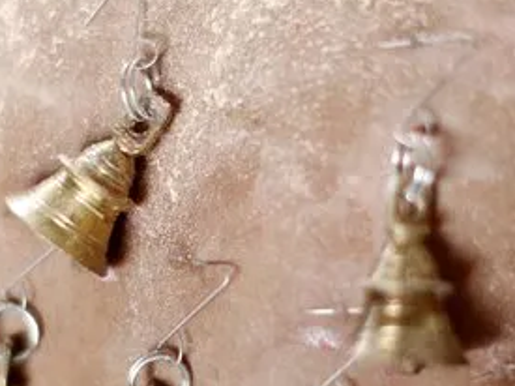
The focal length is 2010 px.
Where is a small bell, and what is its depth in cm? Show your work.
Pixel: (407, 298)
Edge pixels: (399, 188), (409, 373)
Size in the image = √((409 − 399)² + (373 − 188)²) = 185 px
Actual size ≈ 2.7 cm
Distance = focal length × actual size / size in the image = 2010 × 2.7 / 185 = 29.3 cm
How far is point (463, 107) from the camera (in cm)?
30.2
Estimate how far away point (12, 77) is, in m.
0.331
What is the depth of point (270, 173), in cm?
31.1
